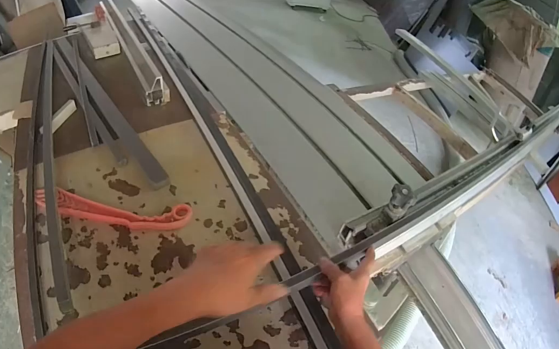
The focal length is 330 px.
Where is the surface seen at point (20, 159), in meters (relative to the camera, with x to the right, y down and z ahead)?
(-0.680, -0.051, 0.685)

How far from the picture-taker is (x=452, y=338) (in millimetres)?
642

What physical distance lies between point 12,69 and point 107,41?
476 mm

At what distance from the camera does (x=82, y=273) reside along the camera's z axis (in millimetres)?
512

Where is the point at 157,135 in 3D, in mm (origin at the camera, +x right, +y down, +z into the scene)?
(-304, -100, 796)

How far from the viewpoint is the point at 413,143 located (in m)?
2.662

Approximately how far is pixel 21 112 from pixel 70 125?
10.72 inches

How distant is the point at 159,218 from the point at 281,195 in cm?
26.9

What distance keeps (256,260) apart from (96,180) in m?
0.508

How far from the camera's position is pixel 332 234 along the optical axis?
2.233ft

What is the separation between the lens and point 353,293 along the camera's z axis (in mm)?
446

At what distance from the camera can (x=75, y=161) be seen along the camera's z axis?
2.331 ft

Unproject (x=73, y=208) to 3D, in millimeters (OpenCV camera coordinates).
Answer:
(-427, 69, 597)

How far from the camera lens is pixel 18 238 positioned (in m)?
0.521

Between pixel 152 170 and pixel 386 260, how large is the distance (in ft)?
1.821

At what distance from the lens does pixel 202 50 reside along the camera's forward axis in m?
1.211

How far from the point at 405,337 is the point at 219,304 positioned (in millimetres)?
1420

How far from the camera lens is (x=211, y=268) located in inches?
13.46
